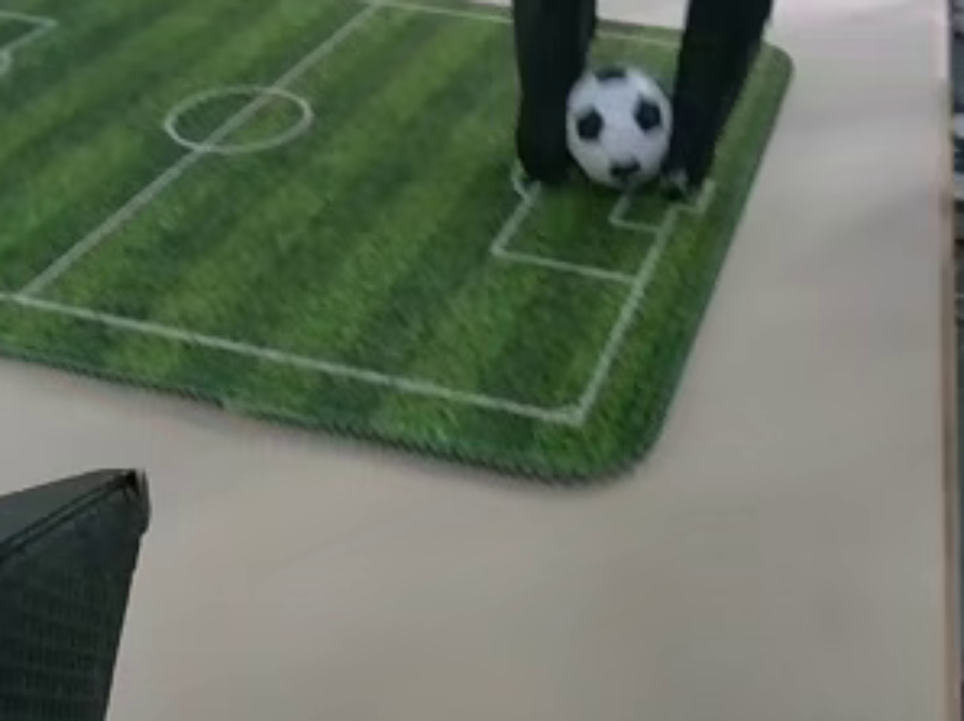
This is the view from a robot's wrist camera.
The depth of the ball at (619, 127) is 0.256 m.
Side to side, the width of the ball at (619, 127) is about 0.022 m.
